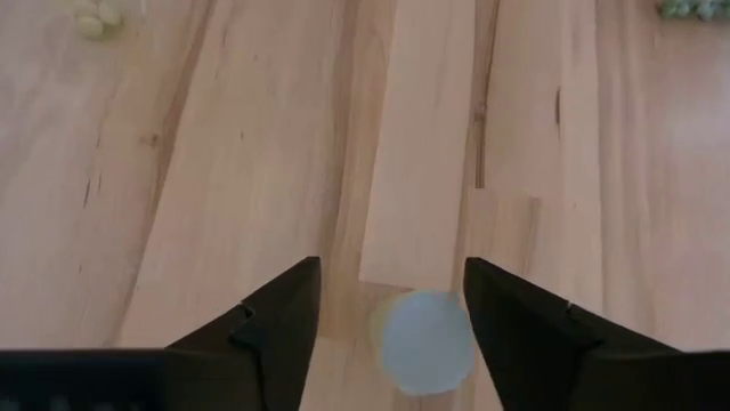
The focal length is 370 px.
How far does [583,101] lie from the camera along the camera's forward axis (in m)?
0.195

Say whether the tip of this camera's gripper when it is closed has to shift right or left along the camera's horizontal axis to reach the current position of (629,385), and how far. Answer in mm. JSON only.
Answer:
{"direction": "right", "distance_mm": 26}

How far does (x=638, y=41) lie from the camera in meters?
0.207

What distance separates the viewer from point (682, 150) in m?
0.193

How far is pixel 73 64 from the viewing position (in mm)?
176

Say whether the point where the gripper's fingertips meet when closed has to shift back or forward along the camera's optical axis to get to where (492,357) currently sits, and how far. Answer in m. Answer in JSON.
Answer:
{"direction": "back", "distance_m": 0.020}

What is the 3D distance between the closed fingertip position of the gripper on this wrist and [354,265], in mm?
57

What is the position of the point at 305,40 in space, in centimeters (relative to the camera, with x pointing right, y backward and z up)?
(-3.0, -19.0, 8.6)

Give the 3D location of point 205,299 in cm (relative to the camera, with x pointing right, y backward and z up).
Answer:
(-6.6, -15.5, -3.9)

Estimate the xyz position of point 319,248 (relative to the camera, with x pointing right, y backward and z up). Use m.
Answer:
(-0.019, -0.165, -0.018)

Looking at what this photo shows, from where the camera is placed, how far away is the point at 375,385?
0.501ft

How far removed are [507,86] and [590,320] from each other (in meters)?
0.154

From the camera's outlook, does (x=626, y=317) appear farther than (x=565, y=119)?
No

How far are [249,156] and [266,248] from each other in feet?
0.143

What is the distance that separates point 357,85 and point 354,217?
2.68 inches

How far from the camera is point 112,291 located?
0.502ft

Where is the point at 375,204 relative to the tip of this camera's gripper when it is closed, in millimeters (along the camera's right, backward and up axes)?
(-5, -62, 20)

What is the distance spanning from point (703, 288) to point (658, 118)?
8.9cm

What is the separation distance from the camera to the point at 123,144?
169mm

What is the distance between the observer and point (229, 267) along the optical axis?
159 millimetres

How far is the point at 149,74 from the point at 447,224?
0.160 meters

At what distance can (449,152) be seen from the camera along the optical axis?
0.594ft

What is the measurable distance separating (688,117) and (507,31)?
10.8cm
